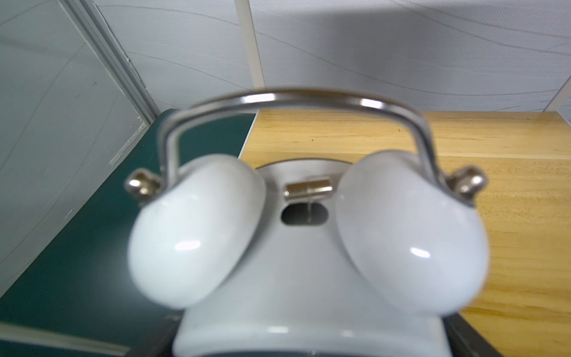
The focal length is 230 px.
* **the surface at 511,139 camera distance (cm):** 18.1
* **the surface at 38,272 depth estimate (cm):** 35.8
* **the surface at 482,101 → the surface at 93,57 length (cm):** 73.7
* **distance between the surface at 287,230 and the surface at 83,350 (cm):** 36.2
